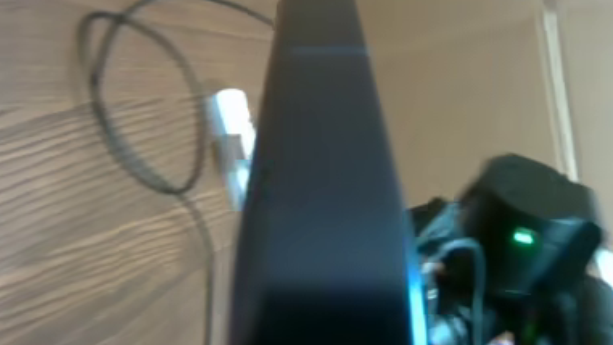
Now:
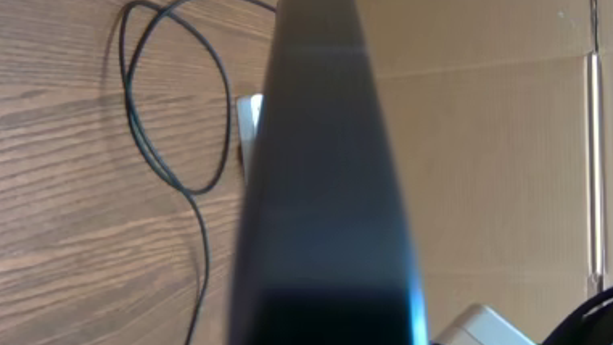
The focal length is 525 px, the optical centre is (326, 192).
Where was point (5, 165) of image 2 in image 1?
out of view
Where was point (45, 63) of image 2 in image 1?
[11, 81]
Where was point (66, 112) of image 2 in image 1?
[38, 126]
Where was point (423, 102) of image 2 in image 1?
[391, 79]
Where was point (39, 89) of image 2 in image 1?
[8, 107]
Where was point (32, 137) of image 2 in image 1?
[8, 155]
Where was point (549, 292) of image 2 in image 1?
hidden
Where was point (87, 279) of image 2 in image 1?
[81, 287]
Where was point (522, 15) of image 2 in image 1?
out of view
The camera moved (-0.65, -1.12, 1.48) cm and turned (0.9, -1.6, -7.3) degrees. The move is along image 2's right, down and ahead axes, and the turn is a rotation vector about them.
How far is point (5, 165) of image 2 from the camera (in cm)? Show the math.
Match in image 1: out of view, so can't triangulate
Depth by eye ≈ 37.7 cm
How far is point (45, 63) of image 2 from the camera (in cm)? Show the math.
Match in image 1: (11, 81)
Lens distortion: small
With the camera's turn undone = (11, 81) rotated by (-0.9, 1.6, 7.3) degrees = (47, 54)
Parallax in y = 54 - 63 = -9 px, too small to triangulate
Depth by eye ≈ 41.0 cm
